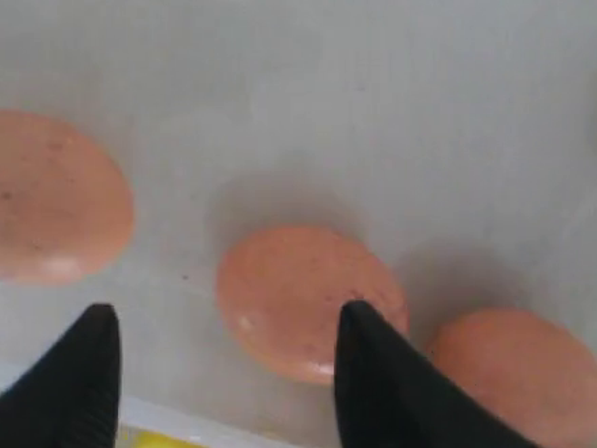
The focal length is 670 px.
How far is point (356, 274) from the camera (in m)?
0.18
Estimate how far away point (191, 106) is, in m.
0.20
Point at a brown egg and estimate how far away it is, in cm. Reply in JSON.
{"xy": [11, 190], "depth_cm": 15.6}
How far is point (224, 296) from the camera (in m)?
0.18
